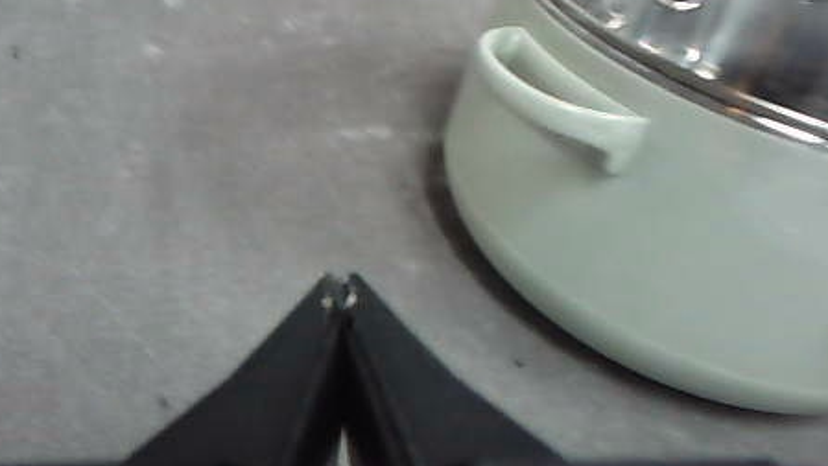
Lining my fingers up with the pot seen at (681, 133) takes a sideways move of 4.5 inches to the right.
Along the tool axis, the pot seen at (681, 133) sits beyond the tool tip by 5.9 inches.
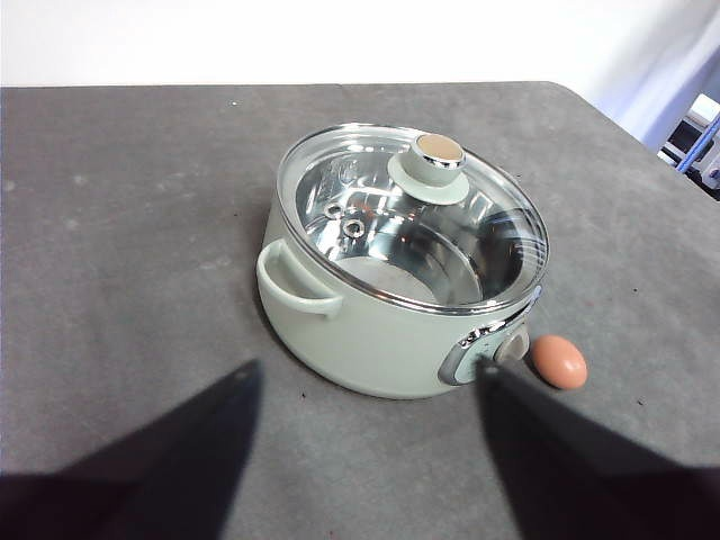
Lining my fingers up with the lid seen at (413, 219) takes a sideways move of 1.8 inches to the right.
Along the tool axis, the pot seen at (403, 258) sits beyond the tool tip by 15.7 inches.
